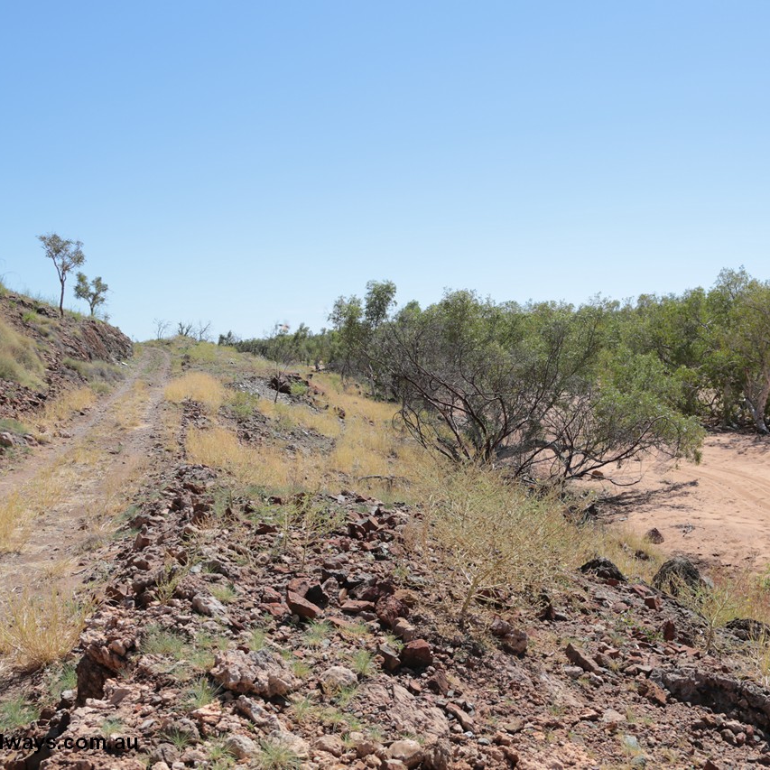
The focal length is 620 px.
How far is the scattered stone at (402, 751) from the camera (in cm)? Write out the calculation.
Edges: (386, 753), (423, 753)
Actual size ~ 18.4 cm
Size in pixels = 423 - 386 = 37 px
Depth = focal length * actual size / size in pixels = 620 * 18.4 / 37 = 308.3 cm
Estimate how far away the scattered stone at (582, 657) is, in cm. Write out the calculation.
Edges: (564, 647), (599, 674)
Actual size ~ 33.6 cm
Size in pixels = sqrt((599 - 564)**2 + (674 - 647)**2) = 44 px
Depth = focal length * actual size / size in pixels = 620 * 33.6 / 44 = 473.5 cm
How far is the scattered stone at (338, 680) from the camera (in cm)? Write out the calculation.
Edges: (321, 688), (356, 675)
Actual size ~ 21.7 cm
Size in pixels = sqrt((356 - 321)**2 + (688 - 675)**2) = 37 px
Depth = focal length * actual size / size in pixels = 620 * 21.7 / 37 = 363.6 cm
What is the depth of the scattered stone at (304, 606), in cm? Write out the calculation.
Edges: (286, 594), (320, 615)
Actual size ~ 28.6 cm
Size in pixels = sqrt((320 - 286)**2 + (615 - 594)**2) = 40 px
Depth = focal length * actual size / size in pixels = 620 * 28.6 / 40 = 443.3 cm
